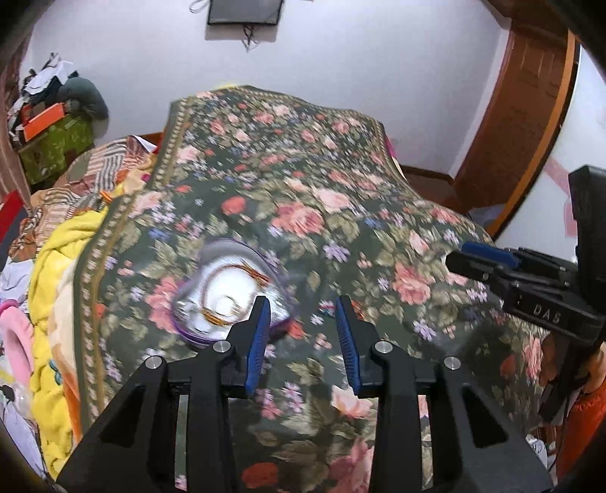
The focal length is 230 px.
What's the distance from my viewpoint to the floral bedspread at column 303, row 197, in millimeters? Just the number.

295

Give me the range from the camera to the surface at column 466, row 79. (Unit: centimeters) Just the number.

120.3

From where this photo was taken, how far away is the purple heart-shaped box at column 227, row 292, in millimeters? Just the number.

186

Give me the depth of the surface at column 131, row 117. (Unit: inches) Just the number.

40.0

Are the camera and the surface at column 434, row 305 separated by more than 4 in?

yes

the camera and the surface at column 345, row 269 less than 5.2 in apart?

no

